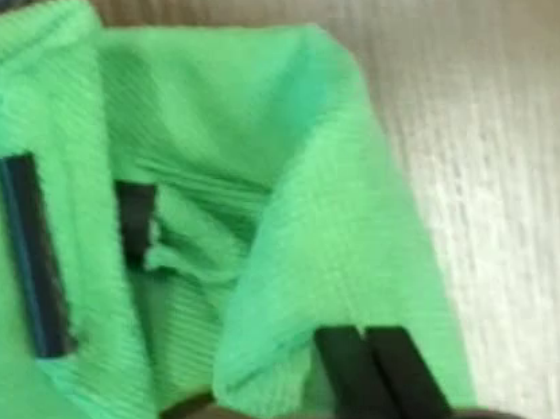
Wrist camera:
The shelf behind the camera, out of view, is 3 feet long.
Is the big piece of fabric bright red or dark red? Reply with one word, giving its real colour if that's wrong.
Green
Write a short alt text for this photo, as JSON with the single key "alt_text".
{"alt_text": "Close-up of a folded, ribbed cloth lying on a wood-grain surface"}
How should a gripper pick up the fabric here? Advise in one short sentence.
Pinch a raised fold gently and lift slowly.
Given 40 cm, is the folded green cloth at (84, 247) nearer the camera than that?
yes
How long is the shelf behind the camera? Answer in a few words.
3 feet long
